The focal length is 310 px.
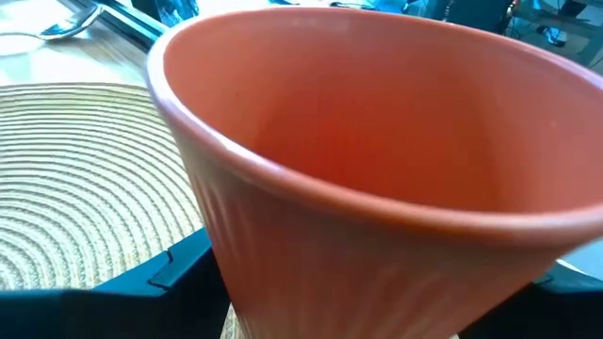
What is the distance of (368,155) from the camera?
113 millimetres

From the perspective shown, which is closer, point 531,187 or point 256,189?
point 256,189

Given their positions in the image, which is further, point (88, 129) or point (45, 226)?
point (88, 129)

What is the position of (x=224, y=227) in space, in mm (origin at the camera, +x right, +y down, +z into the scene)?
(-15, 10, 55)

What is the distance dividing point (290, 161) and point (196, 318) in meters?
0.059

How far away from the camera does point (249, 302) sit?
0.229 ft

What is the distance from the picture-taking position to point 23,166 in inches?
6.78

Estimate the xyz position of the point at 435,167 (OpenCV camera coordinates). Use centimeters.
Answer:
(4.4, -0.1, 10.5)

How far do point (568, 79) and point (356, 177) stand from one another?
0.067 metres

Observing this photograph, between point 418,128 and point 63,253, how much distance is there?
161 millimetres

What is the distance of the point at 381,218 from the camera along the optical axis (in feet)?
0.124

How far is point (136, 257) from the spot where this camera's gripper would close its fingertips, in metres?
0.096

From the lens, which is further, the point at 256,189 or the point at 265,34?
the point at 265,34

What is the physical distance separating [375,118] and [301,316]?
7.1 cm

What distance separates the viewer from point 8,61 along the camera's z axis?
0.824 feet

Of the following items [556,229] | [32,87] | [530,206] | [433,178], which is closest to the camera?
[556,229]

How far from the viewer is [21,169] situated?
17.1cm

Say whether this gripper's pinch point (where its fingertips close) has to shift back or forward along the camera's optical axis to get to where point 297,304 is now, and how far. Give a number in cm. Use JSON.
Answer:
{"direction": "back", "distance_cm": 5.0}

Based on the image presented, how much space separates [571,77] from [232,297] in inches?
3.97

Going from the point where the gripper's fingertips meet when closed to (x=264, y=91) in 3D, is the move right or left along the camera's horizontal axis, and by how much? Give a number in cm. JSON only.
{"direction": "left", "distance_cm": 2.4}

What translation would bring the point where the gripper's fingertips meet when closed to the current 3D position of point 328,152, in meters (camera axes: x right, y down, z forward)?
(-0.003, -0.025, 0.004)

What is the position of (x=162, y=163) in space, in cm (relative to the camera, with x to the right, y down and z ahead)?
(-8.6, -0.4, 18.0)

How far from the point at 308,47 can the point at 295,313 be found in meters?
0.075

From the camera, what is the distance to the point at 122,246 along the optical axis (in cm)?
14.2

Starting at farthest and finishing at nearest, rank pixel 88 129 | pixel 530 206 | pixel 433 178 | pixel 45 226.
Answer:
pixel 88 129
pixel 45 226
pixel 433 178
pixel 530 206

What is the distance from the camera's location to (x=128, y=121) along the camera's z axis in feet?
0.674

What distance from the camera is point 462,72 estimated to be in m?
0.094
